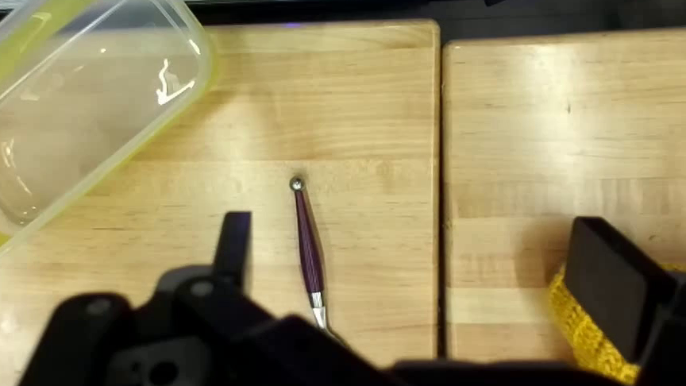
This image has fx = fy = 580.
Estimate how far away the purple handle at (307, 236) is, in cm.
43.5
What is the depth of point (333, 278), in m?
0.434
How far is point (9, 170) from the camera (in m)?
0.444
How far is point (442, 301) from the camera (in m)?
0.438
